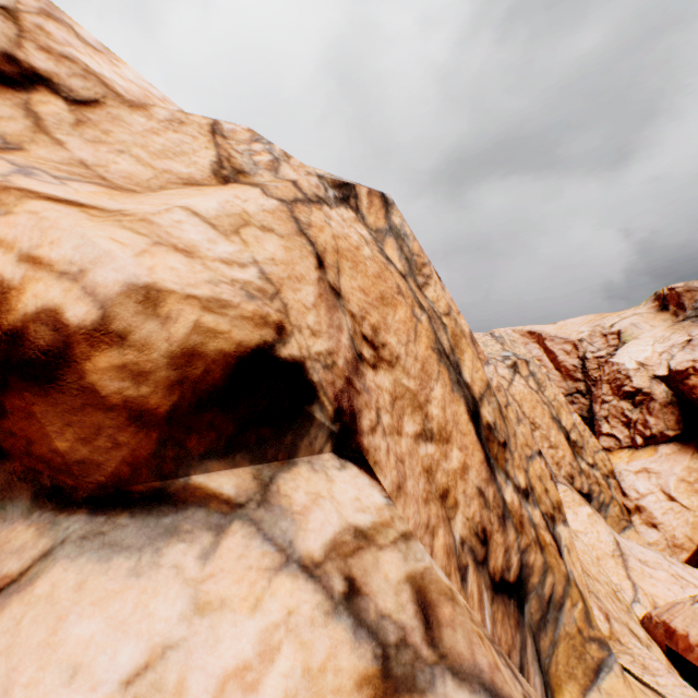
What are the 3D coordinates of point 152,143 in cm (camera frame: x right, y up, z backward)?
(-321, 335, -568)

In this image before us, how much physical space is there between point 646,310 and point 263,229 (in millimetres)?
55087

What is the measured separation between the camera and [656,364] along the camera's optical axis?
1407 inches

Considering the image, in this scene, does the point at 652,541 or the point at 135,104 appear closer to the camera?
the point at 135,104

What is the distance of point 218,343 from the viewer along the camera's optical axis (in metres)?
3.36

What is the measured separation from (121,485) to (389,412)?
3.91m

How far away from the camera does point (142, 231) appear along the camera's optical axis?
11.9ft

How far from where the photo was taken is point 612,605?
14852 millimetres

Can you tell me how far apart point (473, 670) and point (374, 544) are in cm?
114

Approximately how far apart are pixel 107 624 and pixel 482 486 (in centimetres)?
750

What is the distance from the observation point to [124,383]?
10.3 feet

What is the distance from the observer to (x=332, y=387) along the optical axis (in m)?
4.63

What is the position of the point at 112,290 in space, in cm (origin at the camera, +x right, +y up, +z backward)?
(-214, 53, -317)

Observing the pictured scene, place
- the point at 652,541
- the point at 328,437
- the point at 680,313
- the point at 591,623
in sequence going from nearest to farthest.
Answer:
the point at 328,437 < the point at 591,623 < the point at 652,541 < the point at 680,313

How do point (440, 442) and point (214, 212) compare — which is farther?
point (440, 442)

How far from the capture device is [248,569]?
294 centimetres

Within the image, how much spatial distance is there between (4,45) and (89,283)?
446 centimetres

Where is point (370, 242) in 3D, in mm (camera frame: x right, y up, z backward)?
(501, 2507, -8227)

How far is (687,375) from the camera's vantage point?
30484 millimetres

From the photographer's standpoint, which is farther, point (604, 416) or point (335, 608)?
point (604, 416)

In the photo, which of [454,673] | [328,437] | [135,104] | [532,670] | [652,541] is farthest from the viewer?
[652,541]

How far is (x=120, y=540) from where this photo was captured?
292 centimetres

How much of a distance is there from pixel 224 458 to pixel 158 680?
1.75 metres
